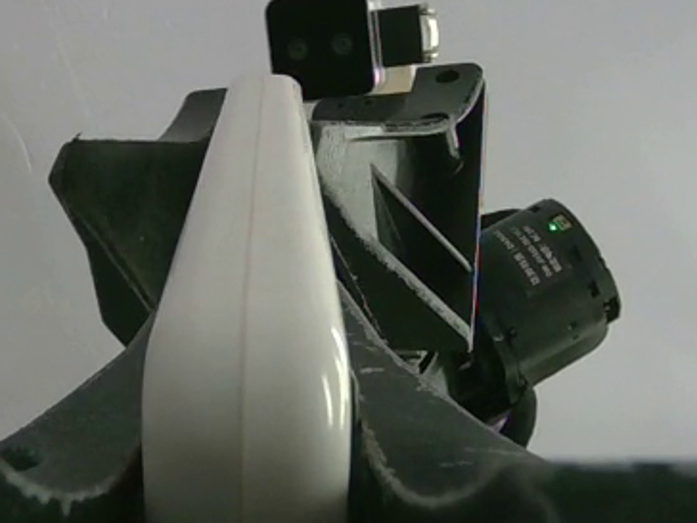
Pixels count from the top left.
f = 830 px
[request] How far is point x=25, y=22 from where the picture was taken?
[reply] 0.755 meters
[request] How far is point x=678, y=131 from where the picture was taken?
[reply] 0.878 meters
[request] How far is point x=337, y=340 from where the picture was taken?
[reply] 0.084 meters
